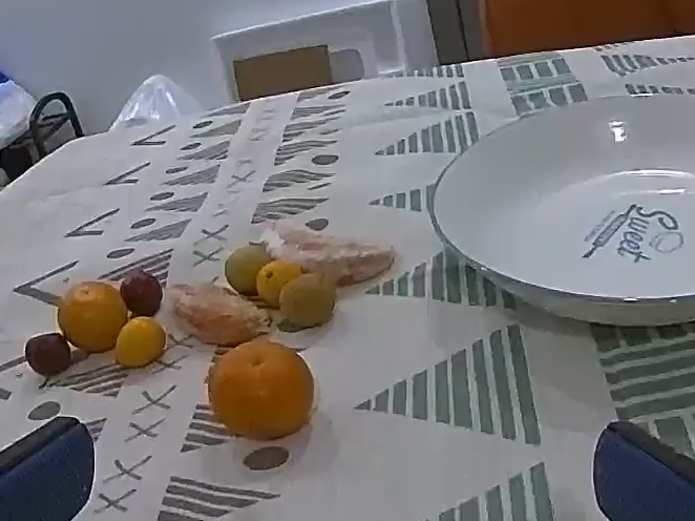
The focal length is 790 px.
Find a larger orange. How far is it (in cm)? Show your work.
Pixel: (261, 390)
Edges: (212, 407), (311, 374)
Size in the image = sqrt((311 - 212)**2 + (407 - 374)**2) = 104 px
Real size ~ 4.4 cm
Depth = focal length * real size / size in the image = 790 * 4.4 / 104 = 33.4 cm
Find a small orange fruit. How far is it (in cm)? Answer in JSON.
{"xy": [92, 314], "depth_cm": 40.4}
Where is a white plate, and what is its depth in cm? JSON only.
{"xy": [634, 210], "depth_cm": 39.9}
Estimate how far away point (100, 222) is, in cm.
56.0
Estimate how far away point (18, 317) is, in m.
0.462
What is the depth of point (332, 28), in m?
1.877
